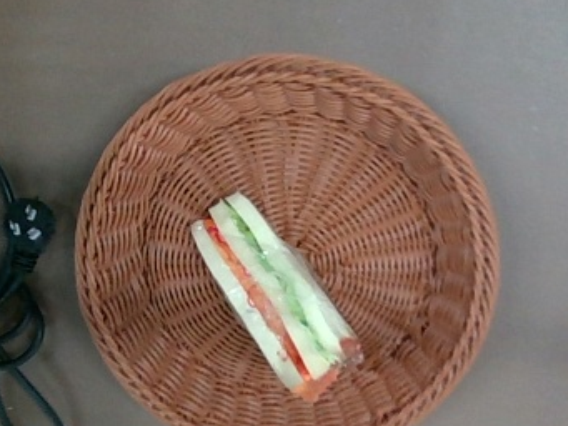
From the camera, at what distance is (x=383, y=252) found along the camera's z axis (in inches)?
18.76

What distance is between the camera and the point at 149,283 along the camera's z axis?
0.49 meters

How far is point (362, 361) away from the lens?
0.50 meters

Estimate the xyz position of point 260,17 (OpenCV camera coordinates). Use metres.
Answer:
(-0.016, -0.133, 0.465)

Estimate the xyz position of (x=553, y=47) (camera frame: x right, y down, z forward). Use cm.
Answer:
(18.8, -11.4, 45.8)

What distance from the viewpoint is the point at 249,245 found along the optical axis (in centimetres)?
43.5

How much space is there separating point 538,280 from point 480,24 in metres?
0.20

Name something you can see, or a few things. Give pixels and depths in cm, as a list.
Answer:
- basket [403,183]: 46.9 cm
- sandwich [272,295]: 41.0 cm

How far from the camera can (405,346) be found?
49.0 cm

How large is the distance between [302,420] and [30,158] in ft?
0.93

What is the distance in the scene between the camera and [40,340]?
1.683 feet

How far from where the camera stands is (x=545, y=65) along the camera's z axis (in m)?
0.46

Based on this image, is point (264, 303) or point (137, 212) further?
point (137, 212)

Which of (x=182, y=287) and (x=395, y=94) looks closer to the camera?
(x=395, y=94)

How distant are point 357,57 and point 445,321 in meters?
0.20

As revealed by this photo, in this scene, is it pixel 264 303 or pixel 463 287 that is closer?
pixel 264 303

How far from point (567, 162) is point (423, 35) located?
14.0 cm

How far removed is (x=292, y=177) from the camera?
0.47 meters
